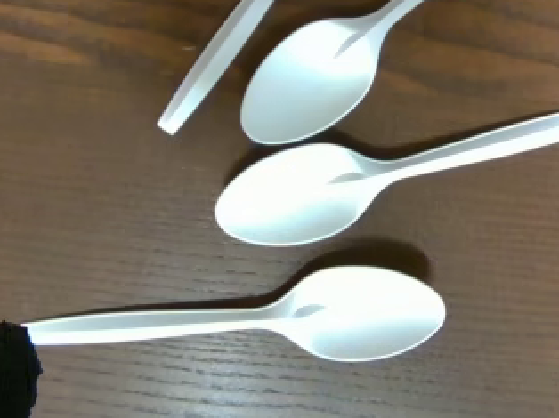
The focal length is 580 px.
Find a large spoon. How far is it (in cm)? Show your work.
Location: (356, 313)
Opposite edges: (95, 313), (444, 313)
Apparent size = 444 − 95 = 349 px
True size ≈ 13.8 cm
Distance from the camera = focal length × true size ÷ apparent size = 580 × 13.8 ÷ 349 = 22.9 cm
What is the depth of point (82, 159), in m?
0.23
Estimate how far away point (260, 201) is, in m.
0.22
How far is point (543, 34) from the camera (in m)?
0.24
